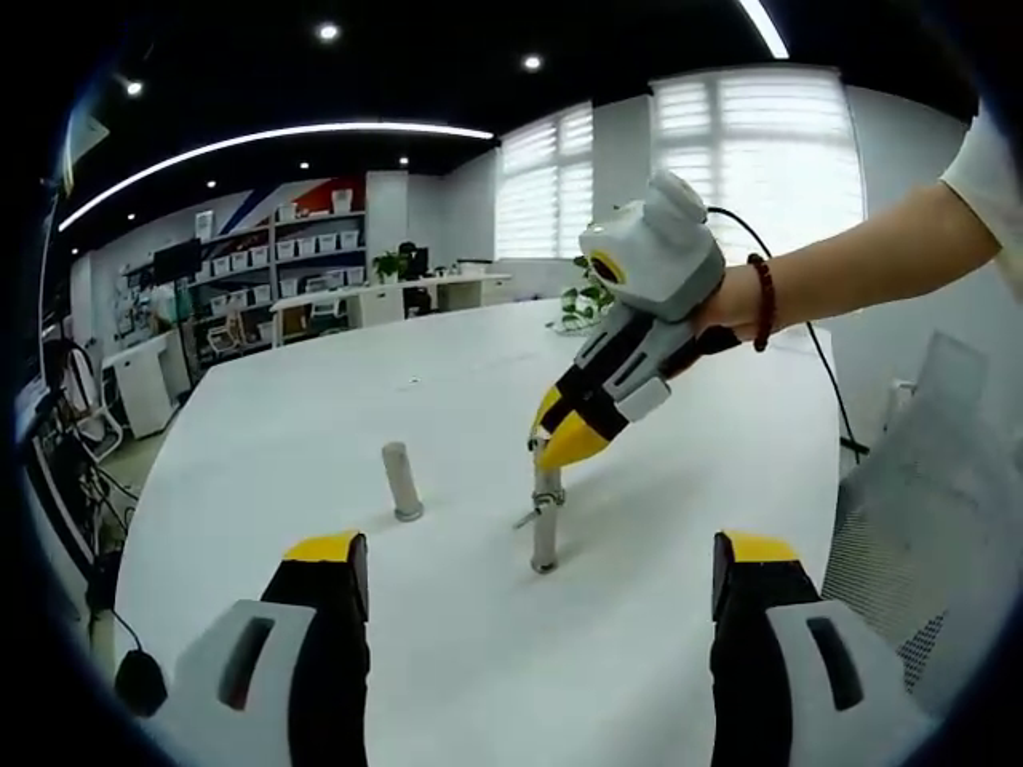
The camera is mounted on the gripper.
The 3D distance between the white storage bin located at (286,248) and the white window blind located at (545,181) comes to 3.724m.
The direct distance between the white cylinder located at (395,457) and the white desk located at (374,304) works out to 2.887m.
